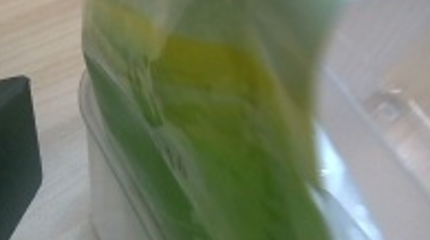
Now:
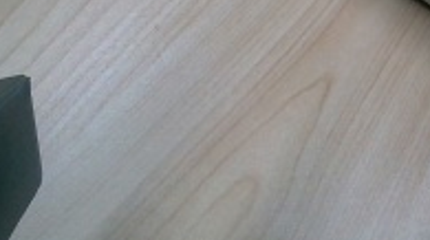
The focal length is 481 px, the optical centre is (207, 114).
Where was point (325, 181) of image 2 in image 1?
out of view
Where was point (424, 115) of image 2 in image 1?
out of view
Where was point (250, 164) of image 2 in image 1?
out of view
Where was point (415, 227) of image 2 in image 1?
out of view
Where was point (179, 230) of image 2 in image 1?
out of view
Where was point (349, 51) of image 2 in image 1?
out of view
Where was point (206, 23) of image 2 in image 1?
out of view
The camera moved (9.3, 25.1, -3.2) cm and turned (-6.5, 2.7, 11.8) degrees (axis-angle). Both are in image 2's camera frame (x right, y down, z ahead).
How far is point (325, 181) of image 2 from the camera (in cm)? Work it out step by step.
Same point in image 1: out of view, so can't triangulate
Depth by eye ≈ 14.6 cm
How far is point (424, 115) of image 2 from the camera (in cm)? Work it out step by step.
Same point in image 1: out of view, so can't triangulate
Depth by eye ≈ 16.7 cm
